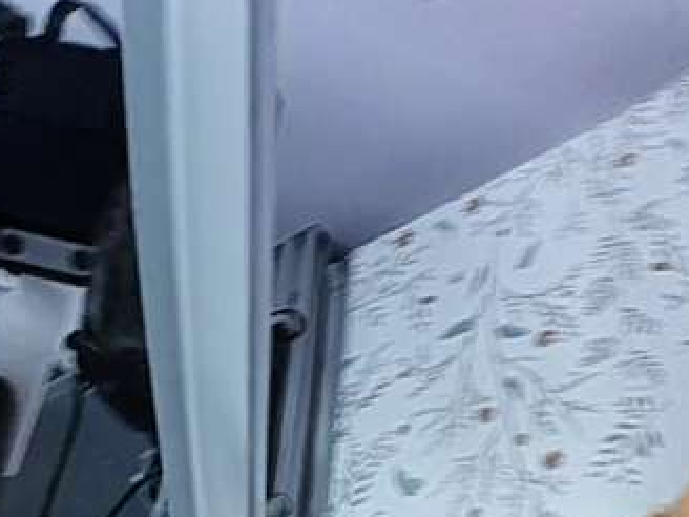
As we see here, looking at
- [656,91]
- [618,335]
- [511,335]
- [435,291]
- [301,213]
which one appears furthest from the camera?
[301,213]

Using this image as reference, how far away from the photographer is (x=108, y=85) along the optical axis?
0.161 metres

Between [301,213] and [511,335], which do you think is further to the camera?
[301,213]

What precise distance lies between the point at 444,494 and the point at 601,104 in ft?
1.167

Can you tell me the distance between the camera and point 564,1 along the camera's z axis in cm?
51.3

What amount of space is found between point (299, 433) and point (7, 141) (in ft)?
1.200

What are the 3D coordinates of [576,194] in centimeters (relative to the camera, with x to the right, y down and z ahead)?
(16.0, -4.2, 47.5)

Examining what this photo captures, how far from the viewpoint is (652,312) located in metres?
0.374

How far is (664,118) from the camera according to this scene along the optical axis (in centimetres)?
46.3

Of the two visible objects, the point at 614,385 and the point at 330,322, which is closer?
the point at 614,385

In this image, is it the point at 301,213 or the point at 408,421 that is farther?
the point at 301,213

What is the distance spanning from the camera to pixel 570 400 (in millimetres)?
373

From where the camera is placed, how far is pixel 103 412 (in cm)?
67.8

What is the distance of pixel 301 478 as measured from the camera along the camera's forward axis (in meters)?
0.459

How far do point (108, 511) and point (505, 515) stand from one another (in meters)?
0.359

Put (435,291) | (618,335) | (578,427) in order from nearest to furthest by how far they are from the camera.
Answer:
(578,427)
(618,335)
(435,291)

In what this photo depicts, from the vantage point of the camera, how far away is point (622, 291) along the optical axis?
15.67 inches

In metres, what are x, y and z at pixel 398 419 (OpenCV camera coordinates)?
(0.035, 0.101, 0.443)

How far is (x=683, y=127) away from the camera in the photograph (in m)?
0.447

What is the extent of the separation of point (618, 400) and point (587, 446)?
0.029 meters

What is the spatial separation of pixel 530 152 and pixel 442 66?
0.112m

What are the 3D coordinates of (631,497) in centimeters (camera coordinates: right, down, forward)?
(13.9, 11.3, 31.2)

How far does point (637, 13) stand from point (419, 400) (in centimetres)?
34.3
